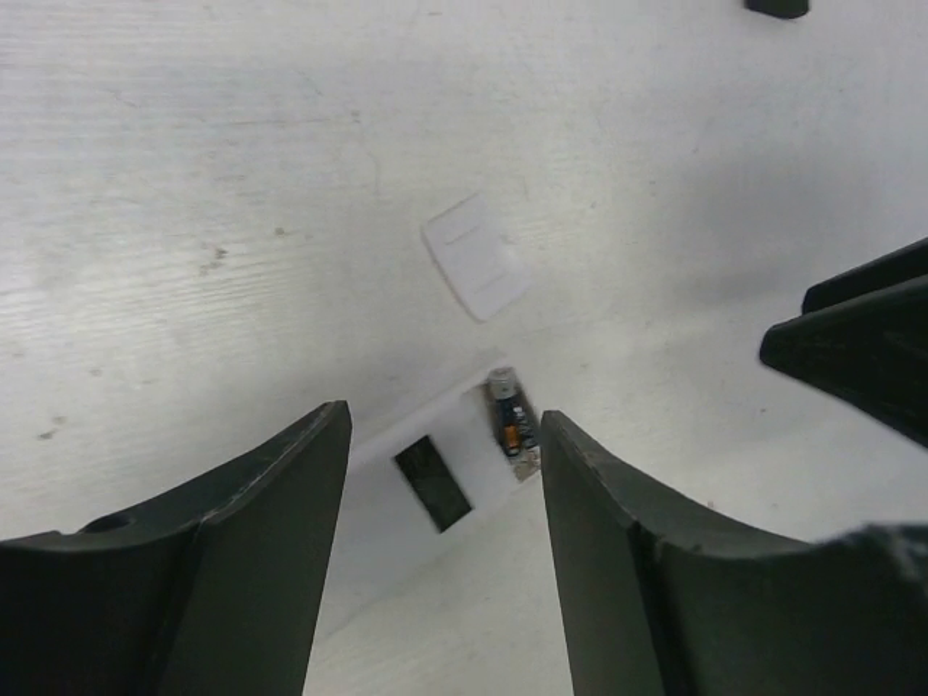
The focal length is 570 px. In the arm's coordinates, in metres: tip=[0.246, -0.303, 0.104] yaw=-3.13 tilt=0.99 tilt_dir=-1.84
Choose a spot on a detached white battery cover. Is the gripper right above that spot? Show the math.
Detached white battery cover: at (485, 271)
Going straight down, the gripper lands at: (366, 406)
Offset right in the image ~ 0.050 m
Offset up in the image ~ 0.058 m
Image right, in the arm's axes = (cos(yaw), sin(yaw)) = (cos(-3.13), sin(-3.13)) = (-1.000, -0.012)
Image up, in the arm's axes = (-sin(yaw), cos(yaw)) = (0.012, -1.000)
Move = offset right * image right + offset up * image up = 0.050 * (-1.000, -0.012) + 0.058 * (0.012, -1.000) = (-0.049, -0.059) m
Goal = tip + move = (0.246, -0.303) + (-0.049, -0.059) = (0.197, -0.362) m
Length of the move = sqrt((-0.049)**2 + (-0.059)**2) = 0.077 m
Lined up (within 0.02 m)? 0.077 >= 0.02, so no
